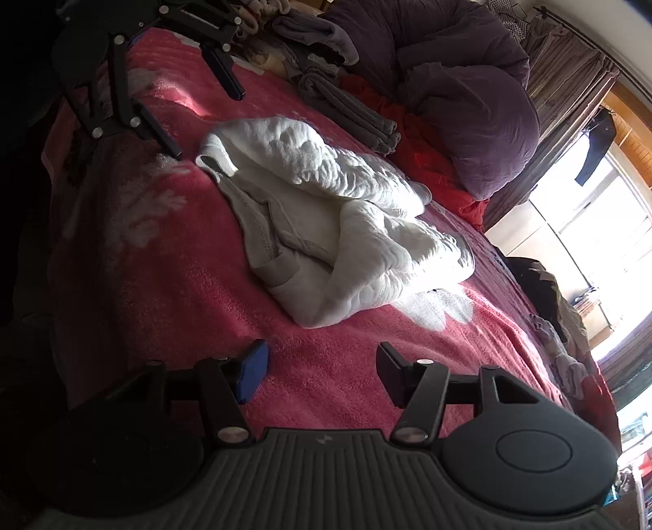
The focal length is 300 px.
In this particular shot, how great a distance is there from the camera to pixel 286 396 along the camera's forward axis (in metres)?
0.139

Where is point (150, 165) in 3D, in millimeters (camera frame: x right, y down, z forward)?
(-121, -78, 181)

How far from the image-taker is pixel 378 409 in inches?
6.74

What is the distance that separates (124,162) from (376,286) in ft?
0.663

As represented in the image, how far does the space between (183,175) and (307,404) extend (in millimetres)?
167

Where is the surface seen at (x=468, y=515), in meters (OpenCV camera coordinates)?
(0.024, 0.039, 0.033)

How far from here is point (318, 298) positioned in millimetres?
179

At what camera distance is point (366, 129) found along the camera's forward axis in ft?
1.929

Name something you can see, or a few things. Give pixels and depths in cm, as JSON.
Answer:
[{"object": "red cover", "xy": [427, 162], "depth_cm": 72.2}, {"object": "purple duvet", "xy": [469, 81], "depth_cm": 60.6}]

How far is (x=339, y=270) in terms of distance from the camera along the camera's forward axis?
194mm

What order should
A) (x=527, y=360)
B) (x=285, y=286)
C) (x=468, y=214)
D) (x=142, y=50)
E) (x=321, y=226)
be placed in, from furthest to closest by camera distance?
(x=468, y=214), (x=527, y=360), (x=142, y=50), (x=321, y=226), (x=285, y=286)

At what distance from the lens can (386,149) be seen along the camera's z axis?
1.971 feet

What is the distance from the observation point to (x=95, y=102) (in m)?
0.131

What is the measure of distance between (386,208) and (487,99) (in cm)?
61.9

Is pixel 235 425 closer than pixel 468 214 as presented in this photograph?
Yes

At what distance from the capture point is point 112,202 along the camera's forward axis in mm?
157

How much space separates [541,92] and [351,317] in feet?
8.464

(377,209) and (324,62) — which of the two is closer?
(377,209)
